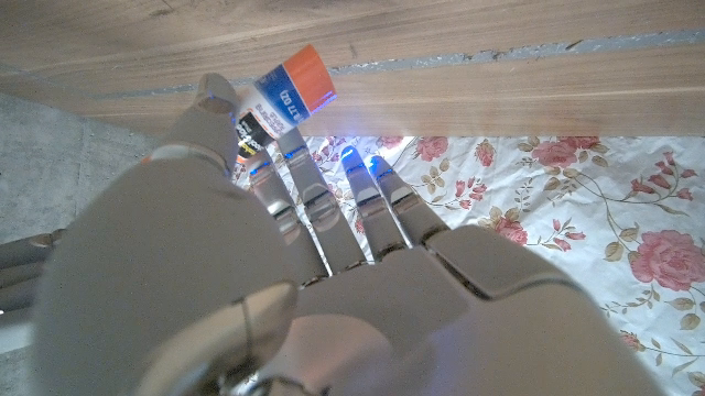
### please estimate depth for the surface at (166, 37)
10.3 inches

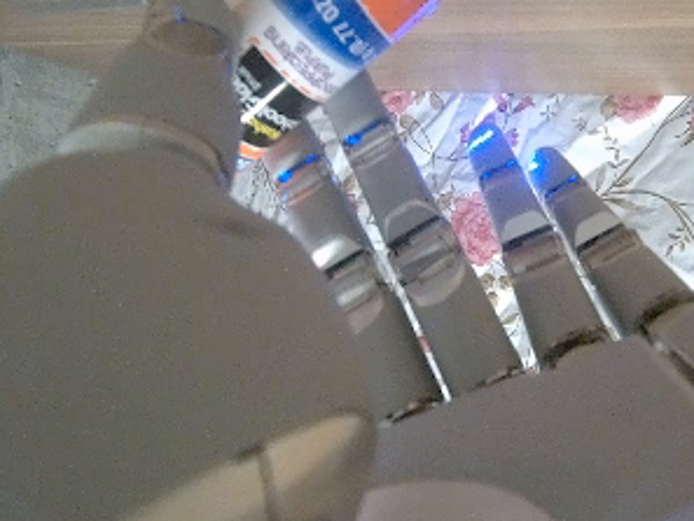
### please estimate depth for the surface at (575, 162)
19.8 inches

